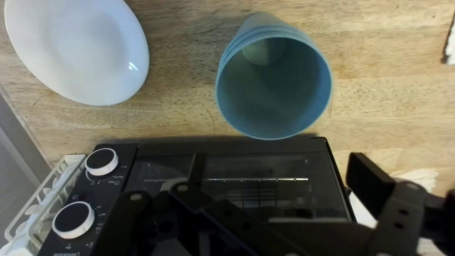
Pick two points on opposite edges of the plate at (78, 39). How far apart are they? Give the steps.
Physical span ≈ 17.3 cm
Opposite edges: (17, 52), (148, 52)
Span in the image = 148 - 17 = 131 px
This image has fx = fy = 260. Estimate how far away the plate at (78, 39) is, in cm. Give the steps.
Distance = focal length · physical span / span in the image = 260 · 17.3 / 131 = 34.3 cm
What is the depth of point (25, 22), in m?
0.319
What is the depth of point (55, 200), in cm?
37.3
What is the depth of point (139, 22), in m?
0.309
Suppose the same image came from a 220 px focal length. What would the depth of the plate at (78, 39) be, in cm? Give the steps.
Distance = focal length · physical span / span in the image = 220 · 17.3 / 131 = 29.1 cm
